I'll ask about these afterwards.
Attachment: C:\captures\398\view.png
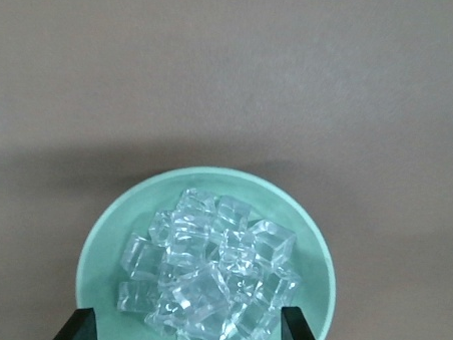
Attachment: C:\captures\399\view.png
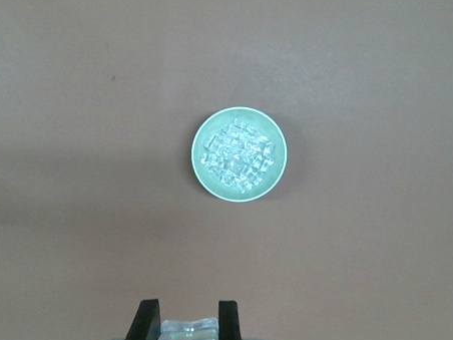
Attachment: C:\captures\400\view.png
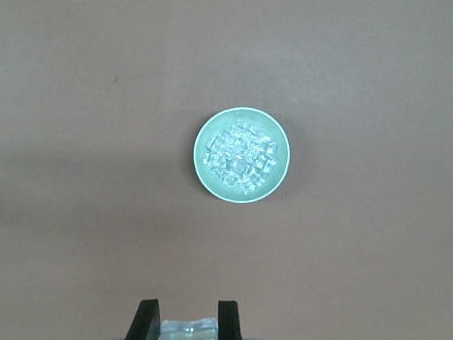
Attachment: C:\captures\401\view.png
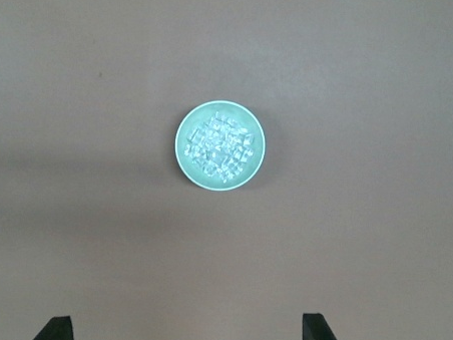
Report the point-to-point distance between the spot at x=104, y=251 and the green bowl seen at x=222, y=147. 27 cm
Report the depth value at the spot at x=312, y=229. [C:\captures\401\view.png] 67 cm
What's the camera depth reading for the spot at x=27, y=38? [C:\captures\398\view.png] 24 cm
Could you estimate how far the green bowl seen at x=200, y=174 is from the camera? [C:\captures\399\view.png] 57 cm
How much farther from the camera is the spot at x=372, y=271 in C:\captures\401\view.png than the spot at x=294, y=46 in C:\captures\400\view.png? 10 cm
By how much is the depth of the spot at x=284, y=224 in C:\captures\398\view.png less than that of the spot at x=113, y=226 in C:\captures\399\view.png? 39 cm
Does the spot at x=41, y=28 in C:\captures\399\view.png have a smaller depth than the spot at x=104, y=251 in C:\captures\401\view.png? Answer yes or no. Yes
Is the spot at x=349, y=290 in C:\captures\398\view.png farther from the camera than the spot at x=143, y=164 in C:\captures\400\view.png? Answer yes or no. No
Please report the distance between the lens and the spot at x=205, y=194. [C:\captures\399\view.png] 61 cm
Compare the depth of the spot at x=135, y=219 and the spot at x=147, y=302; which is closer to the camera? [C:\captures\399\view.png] The spot at x=147, y=302
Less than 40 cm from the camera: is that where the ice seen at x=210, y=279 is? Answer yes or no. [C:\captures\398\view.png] Yes
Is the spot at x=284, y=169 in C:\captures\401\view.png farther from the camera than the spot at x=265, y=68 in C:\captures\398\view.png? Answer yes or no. Yes
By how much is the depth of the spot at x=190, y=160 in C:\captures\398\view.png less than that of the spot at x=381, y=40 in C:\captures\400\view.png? 33 cm
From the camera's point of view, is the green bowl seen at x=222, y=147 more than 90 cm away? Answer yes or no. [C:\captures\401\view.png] No
